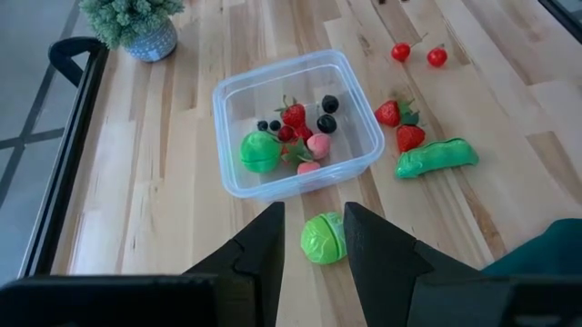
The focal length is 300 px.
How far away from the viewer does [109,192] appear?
0.41 m

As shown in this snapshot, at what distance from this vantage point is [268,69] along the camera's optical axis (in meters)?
0.37

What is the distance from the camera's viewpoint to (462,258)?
0.29 m

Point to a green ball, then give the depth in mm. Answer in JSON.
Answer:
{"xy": [322, 238], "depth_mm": 289}

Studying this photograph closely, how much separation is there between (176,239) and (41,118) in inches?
83.45

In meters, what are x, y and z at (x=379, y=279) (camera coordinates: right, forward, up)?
(0.022, 0.075, -0.029)

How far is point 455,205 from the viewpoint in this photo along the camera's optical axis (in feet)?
1.05

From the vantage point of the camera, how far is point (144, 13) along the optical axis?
44.3 cm

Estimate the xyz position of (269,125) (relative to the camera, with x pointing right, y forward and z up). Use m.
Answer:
(-0.031, 0.388, 0.054)

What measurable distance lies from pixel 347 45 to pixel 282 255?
1.474 ft

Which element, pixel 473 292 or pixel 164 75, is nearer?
pixel 473 292

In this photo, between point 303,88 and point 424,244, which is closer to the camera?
point 424,244

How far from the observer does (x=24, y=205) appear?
4.995 feet

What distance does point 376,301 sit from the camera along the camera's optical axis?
0.08 m

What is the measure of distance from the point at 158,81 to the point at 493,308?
56.2 cm

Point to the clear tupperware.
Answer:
[300, 123]

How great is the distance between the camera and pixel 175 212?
0.38 metres

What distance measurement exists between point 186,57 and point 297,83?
0.817 ft

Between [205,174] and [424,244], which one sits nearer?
[424,244]
